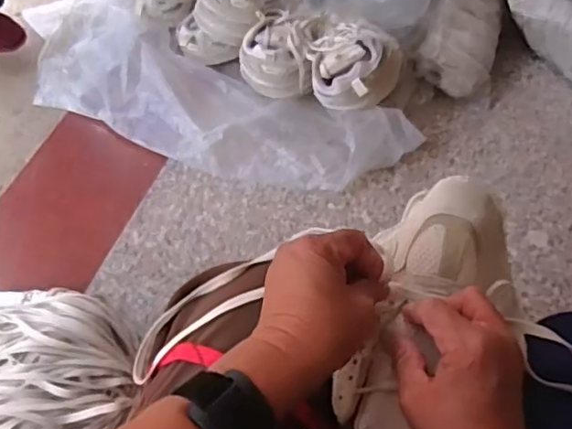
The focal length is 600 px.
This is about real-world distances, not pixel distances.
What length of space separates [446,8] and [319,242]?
0.823 m

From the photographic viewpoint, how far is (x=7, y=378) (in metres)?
0.673

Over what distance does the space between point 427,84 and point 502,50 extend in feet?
0.686

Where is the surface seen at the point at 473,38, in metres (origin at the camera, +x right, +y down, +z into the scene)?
(0.339, -0.318, 1.058)

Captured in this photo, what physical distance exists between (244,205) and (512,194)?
459 mm

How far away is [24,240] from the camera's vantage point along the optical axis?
0.953m

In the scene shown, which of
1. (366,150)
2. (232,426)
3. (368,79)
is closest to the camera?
(232,426)

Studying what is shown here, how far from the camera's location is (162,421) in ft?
1.057

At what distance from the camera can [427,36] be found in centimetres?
107.5

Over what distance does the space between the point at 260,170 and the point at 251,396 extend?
0.719 metres

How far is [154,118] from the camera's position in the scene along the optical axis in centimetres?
104.9

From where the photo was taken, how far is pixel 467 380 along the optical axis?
1.177ft

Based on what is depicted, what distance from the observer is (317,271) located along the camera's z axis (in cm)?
37.8

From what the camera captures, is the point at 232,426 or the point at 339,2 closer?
the point at 232,426

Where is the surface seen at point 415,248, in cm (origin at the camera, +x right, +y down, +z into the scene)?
(9.7, 2.4, 45.3)

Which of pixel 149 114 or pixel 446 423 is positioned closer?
pixel 446 423

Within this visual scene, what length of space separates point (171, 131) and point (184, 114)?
1.44 inches

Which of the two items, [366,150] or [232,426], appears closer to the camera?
[232,426]

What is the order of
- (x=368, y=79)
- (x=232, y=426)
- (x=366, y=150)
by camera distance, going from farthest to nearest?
(x=366, y=150)
(x=368, y=79)
(x=232, y=426)

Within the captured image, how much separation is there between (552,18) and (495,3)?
0.105 m

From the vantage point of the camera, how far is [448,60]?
3.488ft

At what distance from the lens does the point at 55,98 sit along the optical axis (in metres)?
1.070

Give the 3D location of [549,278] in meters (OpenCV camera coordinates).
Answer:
(0.414, 0.098, 0.961)
